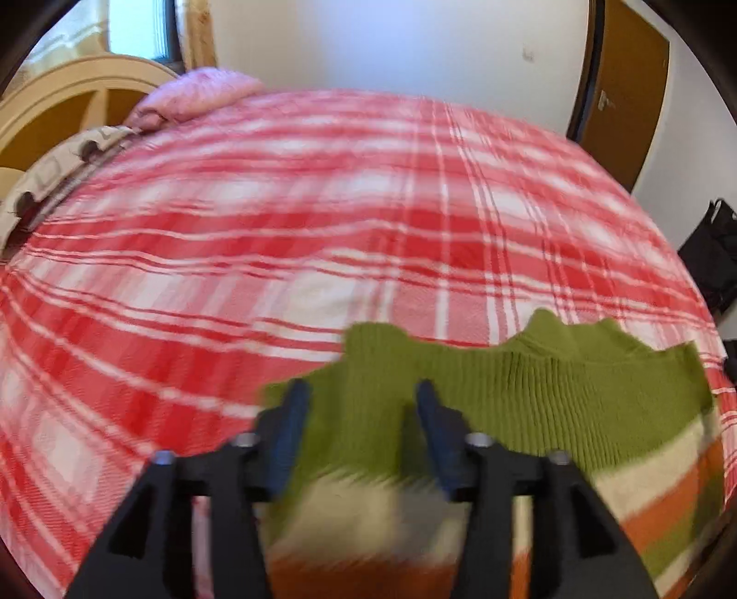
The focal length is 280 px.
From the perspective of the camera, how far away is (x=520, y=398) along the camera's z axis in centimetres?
12.5

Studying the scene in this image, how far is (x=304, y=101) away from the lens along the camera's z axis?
690 millimetres

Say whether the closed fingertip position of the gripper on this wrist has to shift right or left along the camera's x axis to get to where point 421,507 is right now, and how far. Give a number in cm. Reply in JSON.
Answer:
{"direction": "right", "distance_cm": 2.5}

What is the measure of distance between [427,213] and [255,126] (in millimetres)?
499

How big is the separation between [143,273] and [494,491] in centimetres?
30.4

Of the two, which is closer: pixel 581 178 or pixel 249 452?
pixel 249 452

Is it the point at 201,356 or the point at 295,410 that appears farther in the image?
the point at 201,356

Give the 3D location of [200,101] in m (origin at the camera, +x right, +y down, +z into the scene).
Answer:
(-0.576, -0.775, 0.680)

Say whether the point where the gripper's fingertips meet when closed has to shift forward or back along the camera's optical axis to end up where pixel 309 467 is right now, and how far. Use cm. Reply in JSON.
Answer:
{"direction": "back", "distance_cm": 3.1}

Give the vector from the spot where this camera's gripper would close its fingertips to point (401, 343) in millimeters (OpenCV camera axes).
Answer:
(21, -21, 9)

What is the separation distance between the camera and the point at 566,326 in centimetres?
16.0

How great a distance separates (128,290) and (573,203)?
59.2 centimetres

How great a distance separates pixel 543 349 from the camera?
0.467ft

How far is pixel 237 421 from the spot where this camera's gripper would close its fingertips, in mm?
72

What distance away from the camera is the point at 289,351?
0.167 metres

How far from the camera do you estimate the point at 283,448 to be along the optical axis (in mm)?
70

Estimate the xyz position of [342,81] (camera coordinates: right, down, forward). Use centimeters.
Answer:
(-11.9, -160.4, 145.4)

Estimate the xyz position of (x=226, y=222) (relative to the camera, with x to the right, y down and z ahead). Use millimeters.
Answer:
(-138, -96, 260)

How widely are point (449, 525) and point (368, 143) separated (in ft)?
1.539

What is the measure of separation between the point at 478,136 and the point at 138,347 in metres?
0.674

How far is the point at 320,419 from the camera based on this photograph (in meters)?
0.114

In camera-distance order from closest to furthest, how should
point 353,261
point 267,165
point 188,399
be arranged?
point 188,399 < point 353,261 < point 267,165

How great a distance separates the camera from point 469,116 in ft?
2.123

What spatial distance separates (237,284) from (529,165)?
52.4 centimetres

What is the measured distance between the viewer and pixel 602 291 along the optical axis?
0.210 metres

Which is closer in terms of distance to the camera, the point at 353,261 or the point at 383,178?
the point at 353,261

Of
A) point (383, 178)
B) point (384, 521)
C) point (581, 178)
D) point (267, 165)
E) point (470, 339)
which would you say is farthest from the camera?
point (581, 178)
